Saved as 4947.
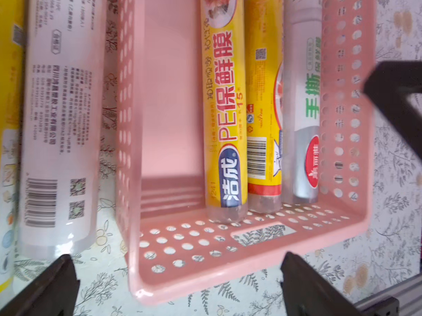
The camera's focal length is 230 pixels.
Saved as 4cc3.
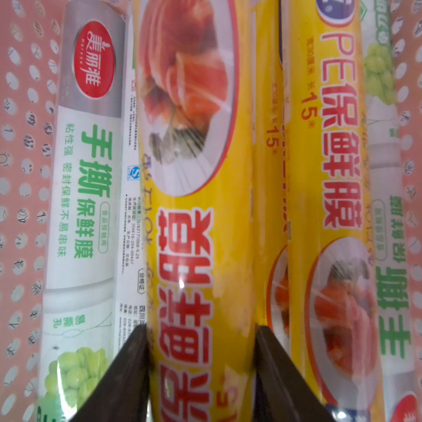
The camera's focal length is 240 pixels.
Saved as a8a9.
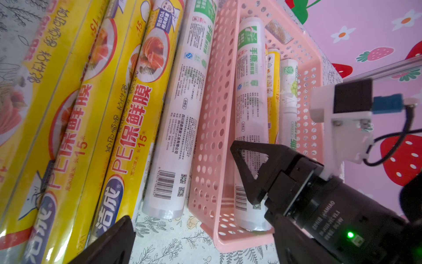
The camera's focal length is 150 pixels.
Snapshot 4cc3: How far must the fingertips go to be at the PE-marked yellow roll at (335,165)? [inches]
approx 3.8 inches
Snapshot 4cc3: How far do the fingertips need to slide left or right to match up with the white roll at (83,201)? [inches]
About 2.9 inches left.
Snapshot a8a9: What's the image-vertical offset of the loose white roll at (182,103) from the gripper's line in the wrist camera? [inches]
Just 1.6 inches up.
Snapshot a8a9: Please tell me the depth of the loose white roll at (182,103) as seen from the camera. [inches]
That's 7.1 inches.
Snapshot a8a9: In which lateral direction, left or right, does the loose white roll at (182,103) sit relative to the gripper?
The loose white roll at (182,103)? left.
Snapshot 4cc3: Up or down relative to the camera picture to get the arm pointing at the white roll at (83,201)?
Up in the wrist-cam view.
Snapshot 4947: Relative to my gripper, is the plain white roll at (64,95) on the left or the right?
The answer is left.
